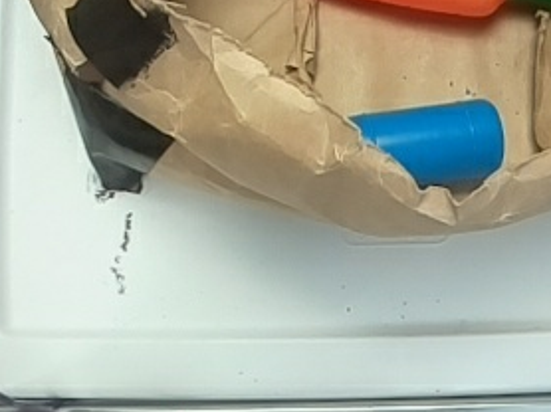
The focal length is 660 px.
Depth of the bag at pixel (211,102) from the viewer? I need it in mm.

179 mm

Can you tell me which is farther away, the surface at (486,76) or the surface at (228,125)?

the surface at (486,76)

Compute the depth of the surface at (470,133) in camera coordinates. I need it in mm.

265 mm

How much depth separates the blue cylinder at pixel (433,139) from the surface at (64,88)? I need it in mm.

44 mm

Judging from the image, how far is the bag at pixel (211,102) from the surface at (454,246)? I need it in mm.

152 mm

